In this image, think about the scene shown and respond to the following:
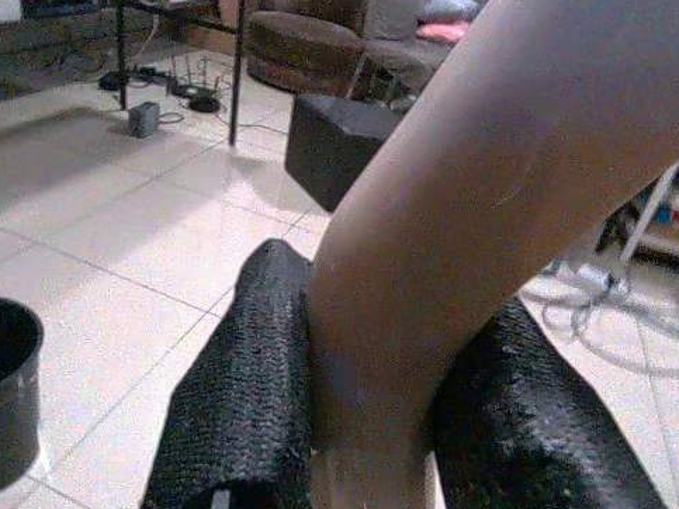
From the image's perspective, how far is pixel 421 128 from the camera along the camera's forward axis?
6.3 cm

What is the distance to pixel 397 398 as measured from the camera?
71mm

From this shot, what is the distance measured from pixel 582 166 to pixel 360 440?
0.044 metres

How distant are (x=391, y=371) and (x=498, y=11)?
0.139ft

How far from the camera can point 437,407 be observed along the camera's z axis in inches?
2.79

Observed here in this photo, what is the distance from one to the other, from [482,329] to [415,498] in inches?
1.23

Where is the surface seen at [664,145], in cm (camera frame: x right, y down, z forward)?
(3.4, -1.2, 6.1)

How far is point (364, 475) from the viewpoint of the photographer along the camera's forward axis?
8.0 centimetres

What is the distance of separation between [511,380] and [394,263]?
17mm

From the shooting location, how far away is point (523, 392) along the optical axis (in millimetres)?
60

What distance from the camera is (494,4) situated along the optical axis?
0.203 feet

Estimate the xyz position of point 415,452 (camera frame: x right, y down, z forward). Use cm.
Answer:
(1.0, 2.6, 7.8)

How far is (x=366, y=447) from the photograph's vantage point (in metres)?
0.076

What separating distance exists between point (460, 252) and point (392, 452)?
31 millimetres

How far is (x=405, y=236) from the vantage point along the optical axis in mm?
62

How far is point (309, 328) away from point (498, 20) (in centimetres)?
4.2

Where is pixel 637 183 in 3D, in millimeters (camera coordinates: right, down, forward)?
(32, -8, 63)

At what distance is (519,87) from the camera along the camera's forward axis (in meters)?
0.058
